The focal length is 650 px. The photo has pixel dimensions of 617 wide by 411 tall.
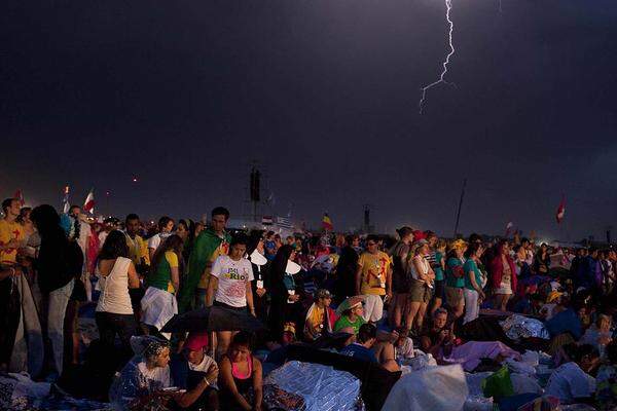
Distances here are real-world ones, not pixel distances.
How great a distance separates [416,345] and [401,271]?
1474mm

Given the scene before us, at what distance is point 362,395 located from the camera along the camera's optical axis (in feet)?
20.7

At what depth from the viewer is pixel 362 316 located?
9.77m

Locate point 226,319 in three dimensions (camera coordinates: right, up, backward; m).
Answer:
(-0.81, -1.13, -6.47)

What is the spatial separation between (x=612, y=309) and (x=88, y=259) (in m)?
9.05

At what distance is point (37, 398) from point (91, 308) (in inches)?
235

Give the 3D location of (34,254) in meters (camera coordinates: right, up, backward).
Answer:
(-3.03, -0.54, -7.21)

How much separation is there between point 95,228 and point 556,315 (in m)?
9.44

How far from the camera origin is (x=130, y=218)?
9.90m

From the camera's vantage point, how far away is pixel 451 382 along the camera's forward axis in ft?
13.1

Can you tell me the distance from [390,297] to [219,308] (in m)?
5.25

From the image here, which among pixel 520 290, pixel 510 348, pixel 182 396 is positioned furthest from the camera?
pixel 520 290

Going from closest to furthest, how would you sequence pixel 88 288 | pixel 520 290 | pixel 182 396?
pixel 182 396
pixel 88 288
pixel 520 290

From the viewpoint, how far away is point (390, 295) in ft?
35.8

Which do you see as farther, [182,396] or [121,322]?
[121,322]

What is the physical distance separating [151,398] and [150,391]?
12 cm

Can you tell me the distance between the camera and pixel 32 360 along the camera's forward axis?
23.5 feet

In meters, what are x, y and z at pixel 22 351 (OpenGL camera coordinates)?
(-3.10, -1.59, -7.05)

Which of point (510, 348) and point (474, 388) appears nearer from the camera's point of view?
point (474, 388)

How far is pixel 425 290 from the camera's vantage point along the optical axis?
11.2 meters

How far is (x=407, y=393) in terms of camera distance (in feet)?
13.1

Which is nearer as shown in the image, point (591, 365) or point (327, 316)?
point (591, 365)

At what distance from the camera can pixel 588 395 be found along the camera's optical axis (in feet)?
20.6
